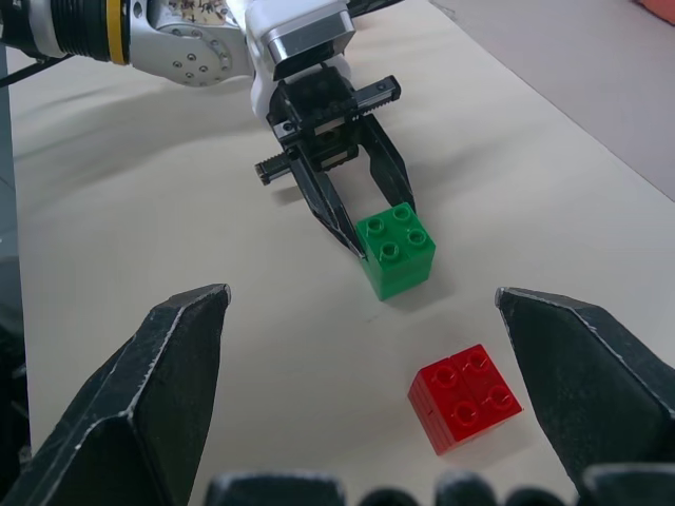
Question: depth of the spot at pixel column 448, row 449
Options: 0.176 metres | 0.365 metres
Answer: 0.176 metres

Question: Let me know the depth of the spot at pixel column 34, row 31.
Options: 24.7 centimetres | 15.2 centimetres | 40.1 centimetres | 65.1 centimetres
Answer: 24.7 centimetres

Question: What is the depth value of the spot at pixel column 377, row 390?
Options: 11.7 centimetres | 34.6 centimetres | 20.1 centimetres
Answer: 20.1 centimetres

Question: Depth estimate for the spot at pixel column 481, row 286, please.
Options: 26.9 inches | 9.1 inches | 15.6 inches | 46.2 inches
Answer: 9.1 inches

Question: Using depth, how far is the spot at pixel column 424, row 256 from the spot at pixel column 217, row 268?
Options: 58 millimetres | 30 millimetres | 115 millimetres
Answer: 115 millimetres

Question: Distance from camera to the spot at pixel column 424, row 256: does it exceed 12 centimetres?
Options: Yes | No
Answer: Yes

